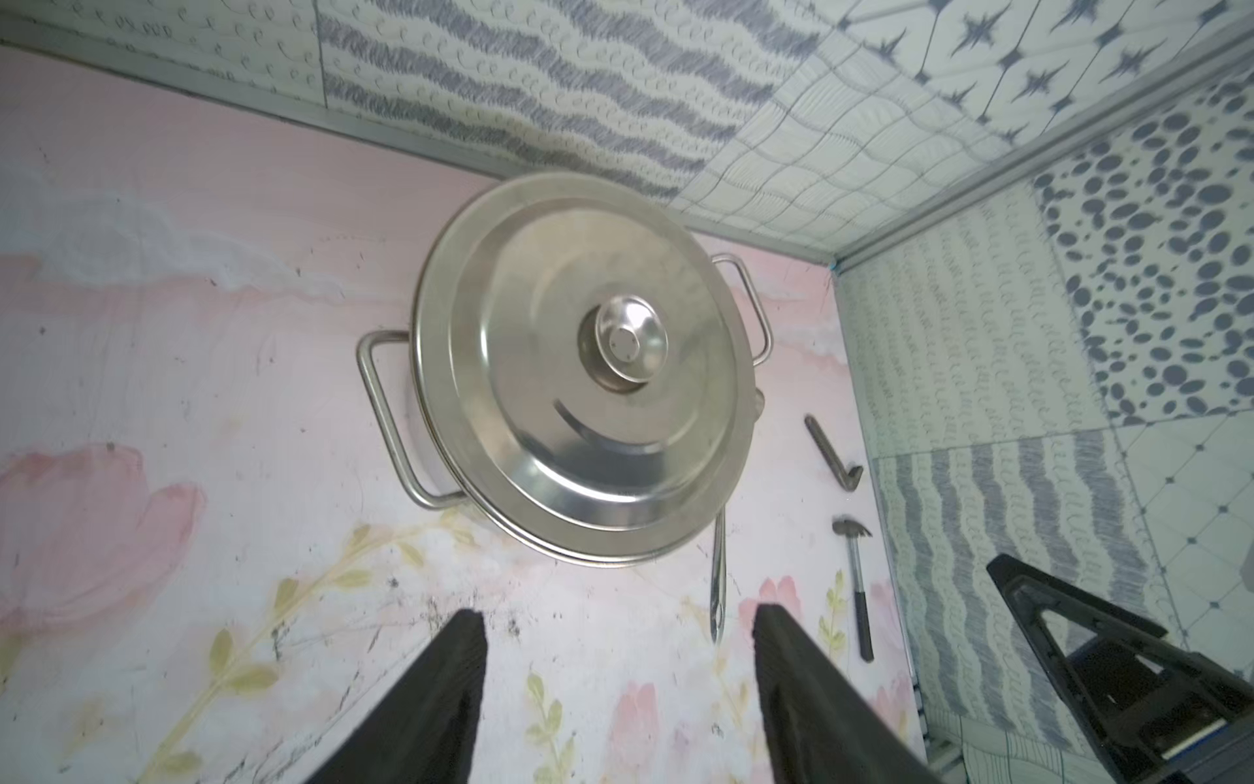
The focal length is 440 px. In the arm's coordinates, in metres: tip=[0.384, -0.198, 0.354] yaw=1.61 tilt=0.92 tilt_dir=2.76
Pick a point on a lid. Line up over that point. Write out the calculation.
Lid: at (583, 379)
Going straight down, the gripper lands at: (434, 572)
Offset right in the image ~ 0.053 m
Offset up in the image ~ 0.111 m
Image right, in the arm's axes = (cos(yaw), sin(yaw)) = (cos(1.61), sin(1.61)) = (-0.039, 0.999)
Image up, in the arm's axes = (-sin(yaw), cos(yaw)) = (-0.999, -0.039)
Move = offset right * image right + offset up * image up = 0.053 * (-0.039, 0.999) + 0.111 * (-0.999, -0.039) = (-0.113, 0.049) m
New position = tip + move = (0.384, -0.198) + (-0.113, 0.049) = (0.271, -0.149) m
Length of the move = sqrt((-0.113)**2 + 0.049**2) = 0.123 m
Lined up to begin with (within 0.02 m)? 0.123 >= 0.02, so no
